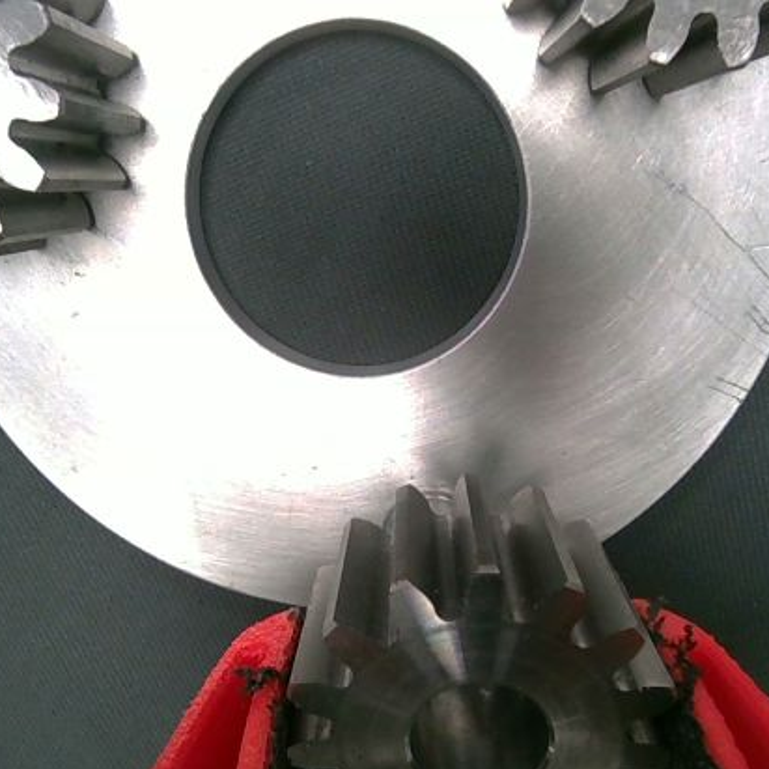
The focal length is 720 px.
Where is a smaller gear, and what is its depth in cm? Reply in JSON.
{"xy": [480, 680], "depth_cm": 7.5}
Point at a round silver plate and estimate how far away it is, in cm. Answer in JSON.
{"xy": [223, 456], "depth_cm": 11.9}
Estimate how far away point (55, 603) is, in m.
0.135
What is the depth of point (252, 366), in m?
0.114
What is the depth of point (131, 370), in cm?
11.4
